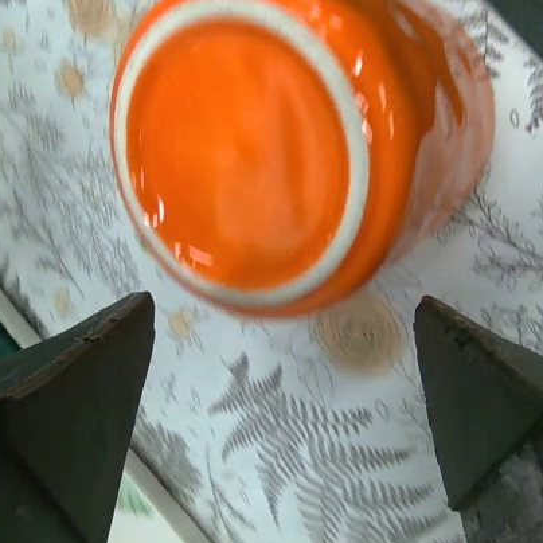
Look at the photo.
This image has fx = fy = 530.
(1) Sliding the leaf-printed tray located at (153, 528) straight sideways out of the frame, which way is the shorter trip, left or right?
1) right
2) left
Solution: 2
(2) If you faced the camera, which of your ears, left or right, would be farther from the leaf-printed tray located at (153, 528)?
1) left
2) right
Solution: 1
